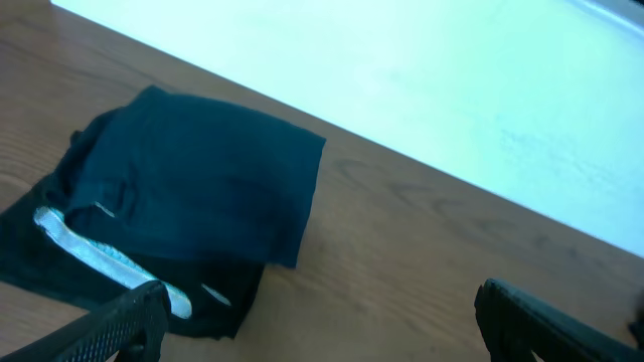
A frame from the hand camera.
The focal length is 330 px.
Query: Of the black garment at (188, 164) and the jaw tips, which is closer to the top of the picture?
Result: the black garment at (188, 164)
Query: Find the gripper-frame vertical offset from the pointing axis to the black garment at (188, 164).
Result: down: 8.6 cm
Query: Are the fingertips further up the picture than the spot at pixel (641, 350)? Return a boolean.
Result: true
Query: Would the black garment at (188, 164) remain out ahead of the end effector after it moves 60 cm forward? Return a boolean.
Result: false
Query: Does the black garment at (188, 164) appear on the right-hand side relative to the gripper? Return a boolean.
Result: false
